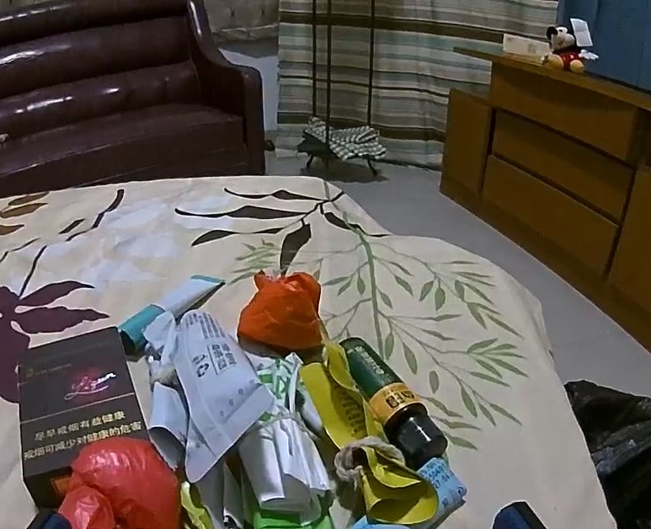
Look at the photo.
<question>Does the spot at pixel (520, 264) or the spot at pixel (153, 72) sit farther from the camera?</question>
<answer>It's the spot at pixel (153, 72).</answer>
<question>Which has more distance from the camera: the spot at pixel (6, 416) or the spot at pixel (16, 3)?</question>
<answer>The spot at pixel (16, 3) is deeper.</answer>
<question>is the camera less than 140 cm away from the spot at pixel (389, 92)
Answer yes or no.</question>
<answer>no</answer>
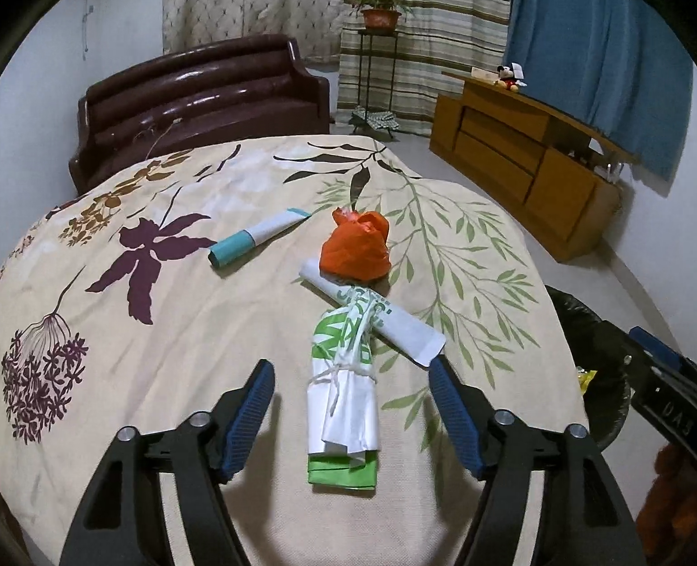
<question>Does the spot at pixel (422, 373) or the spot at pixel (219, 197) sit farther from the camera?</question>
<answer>It's the spot at pixel (219, 197).</answer>
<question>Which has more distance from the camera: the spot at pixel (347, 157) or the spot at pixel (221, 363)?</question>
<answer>The spot at pixel (347, 157) is deeper.</answer>
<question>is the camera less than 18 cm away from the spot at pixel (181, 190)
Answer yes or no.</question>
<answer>no</answer>
